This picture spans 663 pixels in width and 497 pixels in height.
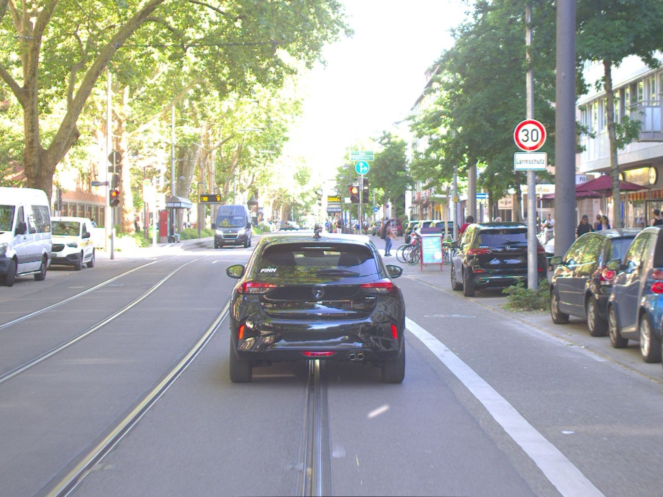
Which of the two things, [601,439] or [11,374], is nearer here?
[601,439]

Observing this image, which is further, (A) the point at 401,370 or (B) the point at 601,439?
(A) the point at 401,370

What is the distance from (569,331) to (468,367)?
5249 millimetres

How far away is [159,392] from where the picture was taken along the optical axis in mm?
13144

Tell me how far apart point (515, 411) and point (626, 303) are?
5.86 m

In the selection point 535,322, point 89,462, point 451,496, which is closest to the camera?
point 451,496

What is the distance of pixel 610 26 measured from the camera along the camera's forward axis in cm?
2580

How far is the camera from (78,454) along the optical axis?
9.44 metres

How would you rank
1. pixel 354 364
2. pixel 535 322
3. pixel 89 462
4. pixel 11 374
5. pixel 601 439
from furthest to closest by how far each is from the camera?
pixel 535 322 > pixel 11 374 > pixel 354 364 > pixel 601 439 > pixel 89 462

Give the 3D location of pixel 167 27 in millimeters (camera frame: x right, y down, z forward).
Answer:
(-7488, -10034, 64804)

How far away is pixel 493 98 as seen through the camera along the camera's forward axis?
4469 cm

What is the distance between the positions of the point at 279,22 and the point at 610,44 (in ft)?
83.3

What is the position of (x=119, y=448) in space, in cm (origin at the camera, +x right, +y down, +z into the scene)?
(-149, 140, 1004)

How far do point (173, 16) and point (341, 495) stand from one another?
50.6 meters

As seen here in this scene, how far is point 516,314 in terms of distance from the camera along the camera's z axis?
24.8 meters

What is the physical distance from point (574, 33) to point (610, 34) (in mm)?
2206

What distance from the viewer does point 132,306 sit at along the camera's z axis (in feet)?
87.3

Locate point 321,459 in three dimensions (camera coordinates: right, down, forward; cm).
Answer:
(-7, 143, 966)

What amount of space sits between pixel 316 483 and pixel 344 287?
14.4 feet

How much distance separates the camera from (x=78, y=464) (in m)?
9.05

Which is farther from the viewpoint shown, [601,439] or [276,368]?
[276,368]

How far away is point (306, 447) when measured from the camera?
996cm

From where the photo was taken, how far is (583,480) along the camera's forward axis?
8.73 meters
